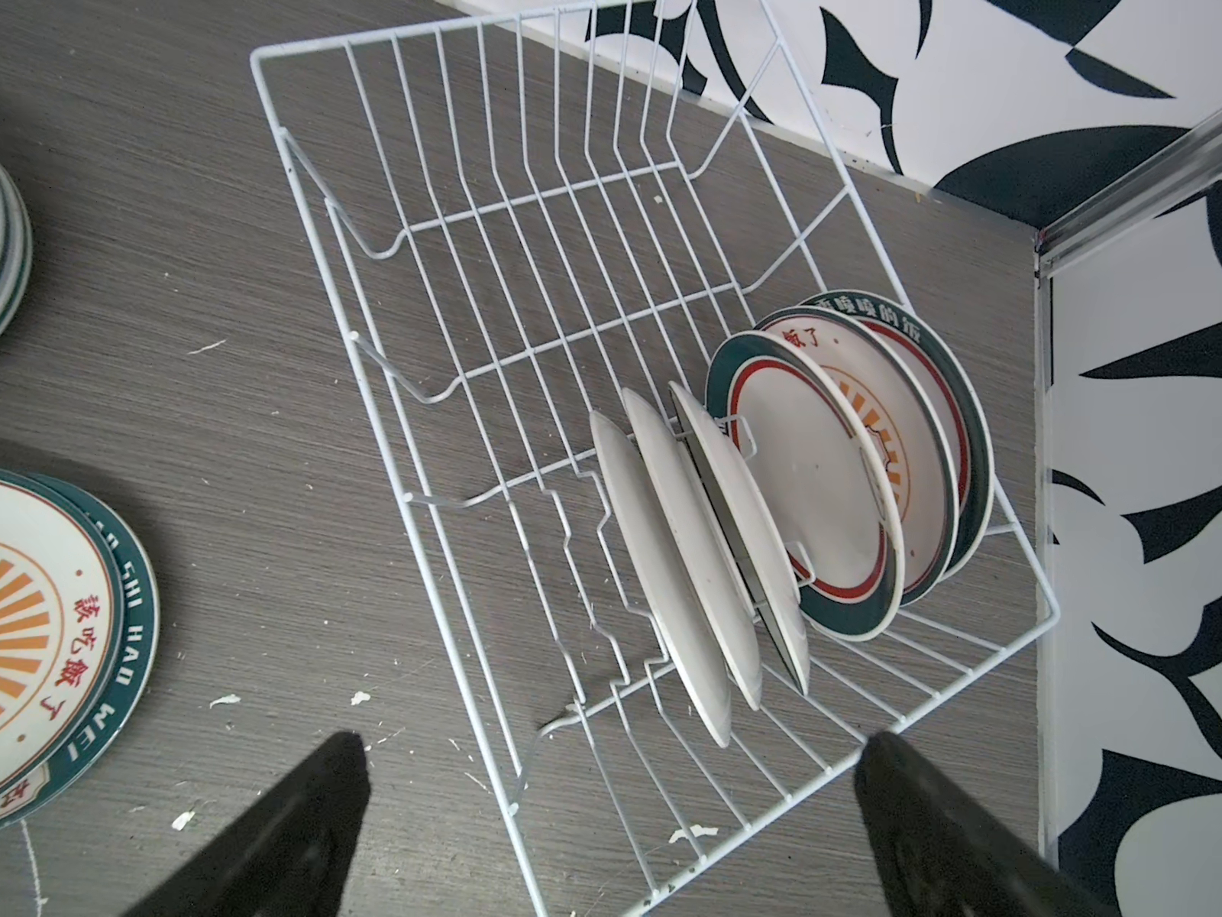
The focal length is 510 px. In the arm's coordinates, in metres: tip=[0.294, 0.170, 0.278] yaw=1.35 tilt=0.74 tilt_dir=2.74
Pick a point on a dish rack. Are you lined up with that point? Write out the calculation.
Dish rack: pixel (520, 263)
Going straight down, the gripper lands at: (562, 649)
Gap right in the image ≈ -0.044 m
Gap up in the image ≈ 0.270 m
Image right, in the arm's axes = (cos(yaw), sin(yaw)) = (cos(1.35), sin(1.35)) = (0.219, 0.976)
Image up, in the arm's axes = (-sin(yaw), cos(yaw)) = (-0.976, 0.219)
Move = gap right × image right + gap up × image up = -0.044 × (0.219, 0.976) + 0.270 × (-0.976, 0.219) = (-0.273, 0.016) m
New position = tip + move = (0.294, 0.170) + (-0.273, 0.016) = (0.021, 0.186) m
Length of the move = √((-0.273)² + 0.016²) = 0.273 m
Lined up (within 0.02 m)? 0.273 ≥ 0.02, so no
